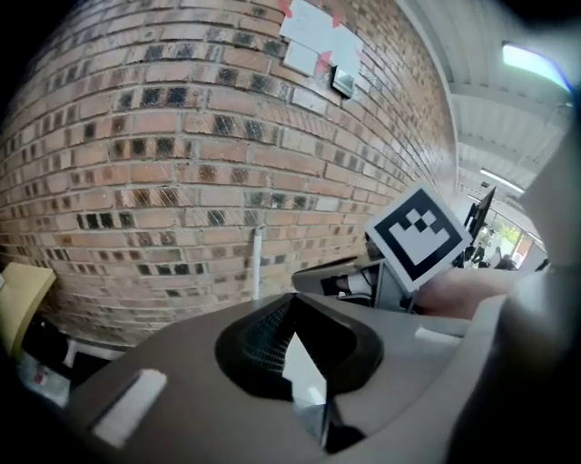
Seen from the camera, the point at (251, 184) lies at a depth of 35.6 centimetres.
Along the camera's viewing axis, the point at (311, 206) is 48.9 centimetres out.
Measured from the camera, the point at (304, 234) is 54.0 centimetres away.
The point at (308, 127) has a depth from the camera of 33.9 centimetres.
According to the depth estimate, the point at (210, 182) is 30.6 centimetres from the camera.
